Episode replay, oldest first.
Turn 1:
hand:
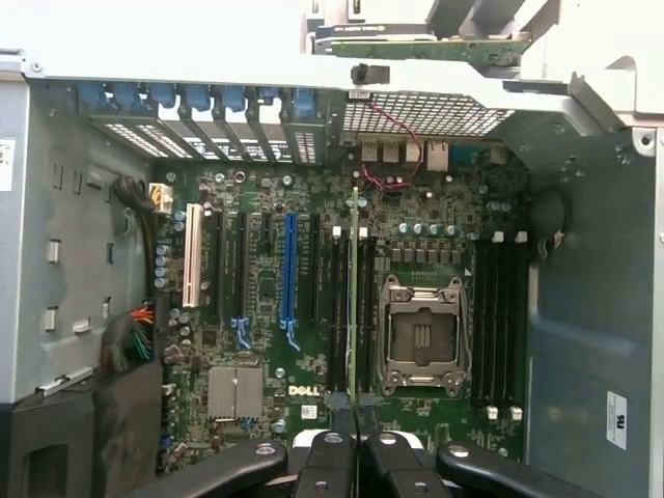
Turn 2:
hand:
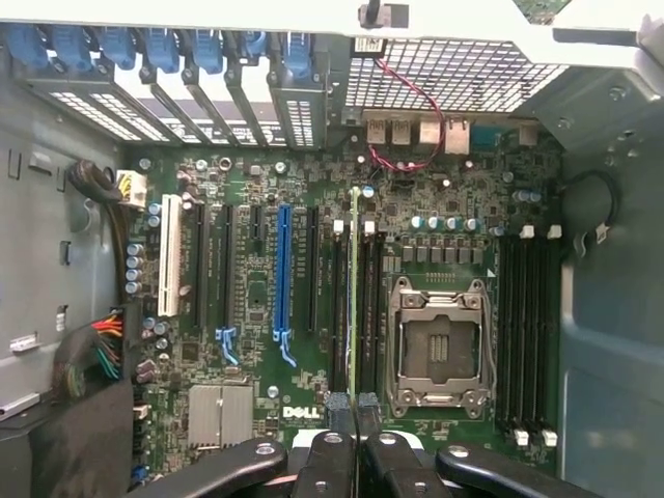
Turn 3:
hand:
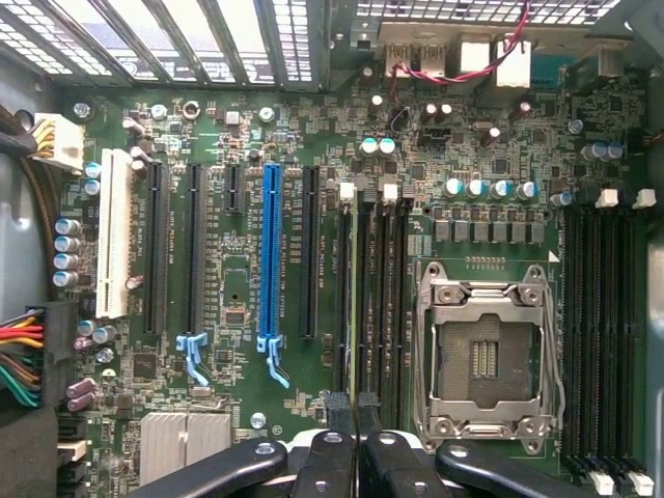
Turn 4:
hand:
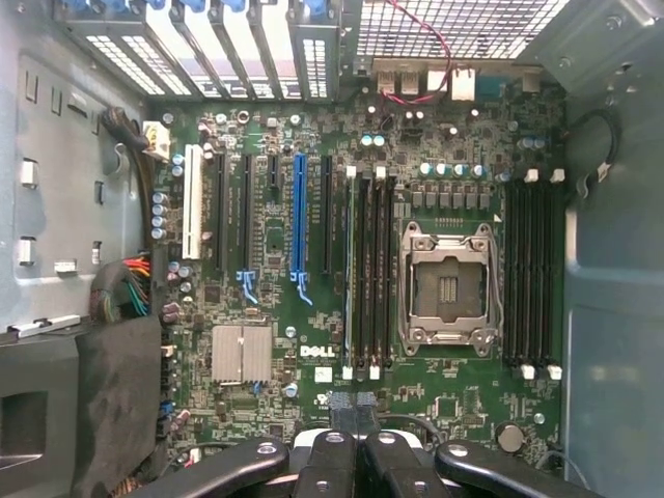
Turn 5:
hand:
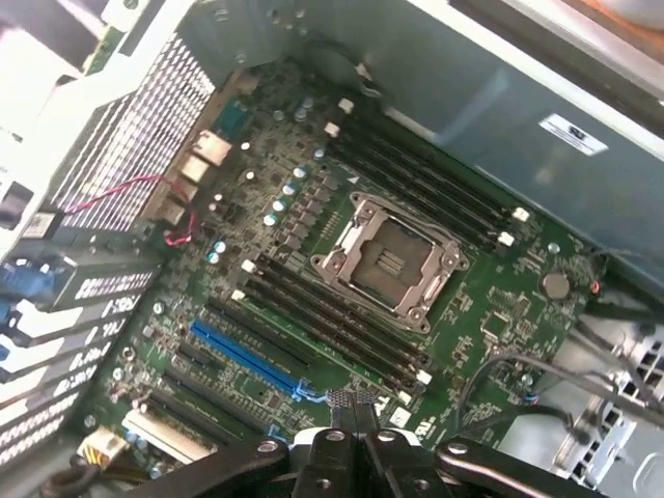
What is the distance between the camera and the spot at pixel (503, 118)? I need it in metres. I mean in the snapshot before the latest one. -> 0.321 m
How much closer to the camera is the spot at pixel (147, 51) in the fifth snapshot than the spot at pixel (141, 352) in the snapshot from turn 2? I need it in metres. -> 0.125 m
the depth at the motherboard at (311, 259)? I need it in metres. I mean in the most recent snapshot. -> 0.305 m
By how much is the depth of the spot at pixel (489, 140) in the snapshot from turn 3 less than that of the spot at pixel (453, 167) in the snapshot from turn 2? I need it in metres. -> 0.088 m
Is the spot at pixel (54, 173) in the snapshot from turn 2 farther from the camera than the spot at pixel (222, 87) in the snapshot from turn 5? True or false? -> false
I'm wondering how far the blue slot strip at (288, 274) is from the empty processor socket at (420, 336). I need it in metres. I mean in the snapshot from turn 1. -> 0.125 m
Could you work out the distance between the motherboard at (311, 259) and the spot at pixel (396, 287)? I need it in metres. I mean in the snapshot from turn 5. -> 0.067 m
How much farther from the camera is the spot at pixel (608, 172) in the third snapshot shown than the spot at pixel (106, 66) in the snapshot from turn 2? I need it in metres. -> 0.032 m
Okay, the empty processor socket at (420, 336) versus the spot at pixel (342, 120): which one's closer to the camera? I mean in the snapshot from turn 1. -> the spot at pixel (342, 120)
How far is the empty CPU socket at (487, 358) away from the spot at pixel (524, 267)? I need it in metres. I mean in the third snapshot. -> 0.054 m
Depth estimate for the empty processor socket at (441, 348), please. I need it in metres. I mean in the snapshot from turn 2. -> 0.301 m
